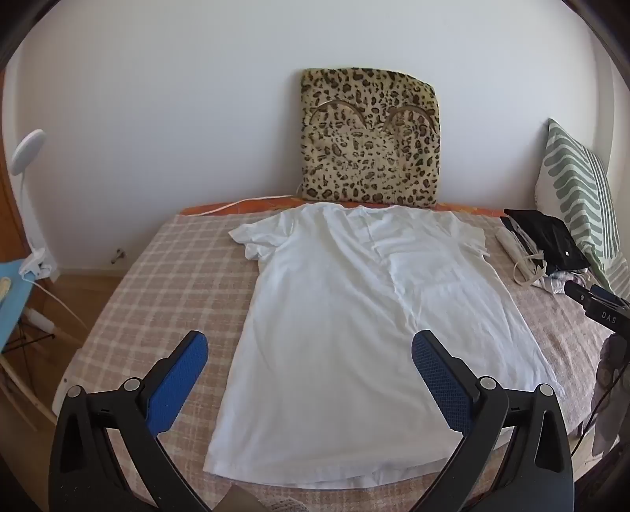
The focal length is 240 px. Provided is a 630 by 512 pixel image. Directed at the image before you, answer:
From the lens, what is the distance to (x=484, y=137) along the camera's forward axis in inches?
21.41

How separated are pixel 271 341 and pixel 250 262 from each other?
0.170 metres

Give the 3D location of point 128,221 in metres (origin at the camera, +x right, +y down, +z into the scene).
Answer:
(-0.711, -0.152, 0.743)

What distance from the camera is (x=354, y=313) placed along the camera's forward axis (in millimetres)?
301

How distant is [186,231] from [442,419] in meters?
0.582

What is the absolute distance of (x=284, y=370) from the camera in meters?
0.242

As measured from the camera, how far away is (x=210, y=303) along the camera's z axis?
1.073ft

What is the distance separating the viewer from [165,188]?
671 mm

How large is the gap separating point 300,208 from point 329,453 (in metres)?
0.456

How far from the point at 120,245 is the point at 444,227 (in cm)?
116.2

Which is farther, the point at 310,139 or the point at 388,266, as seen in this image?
the point at 310,139

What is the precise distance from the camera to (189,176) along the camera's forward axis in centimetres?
65.2

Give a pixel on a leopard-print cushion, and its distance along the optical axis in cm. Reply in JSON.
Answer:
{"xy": [370, 142], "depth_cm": 53.5}

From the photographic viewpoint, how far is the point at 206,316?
30.8cm

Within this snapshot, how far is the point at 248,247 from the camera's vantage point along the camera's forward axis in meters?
0.404

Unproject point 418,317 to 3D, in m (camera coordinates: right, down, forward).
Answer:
(0.142, 0.075, 0.289)

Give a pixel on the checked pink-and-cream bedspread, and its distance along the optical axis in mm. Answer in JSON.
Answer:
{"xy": [157, 275], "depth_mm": 382}

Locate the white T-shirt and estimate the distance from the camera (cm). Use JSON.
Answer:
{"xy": [354, 315], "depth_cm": 29.9}

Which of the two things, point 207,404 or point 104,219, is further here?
point 104,219

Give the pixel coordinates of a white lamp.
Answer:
[28, 151]
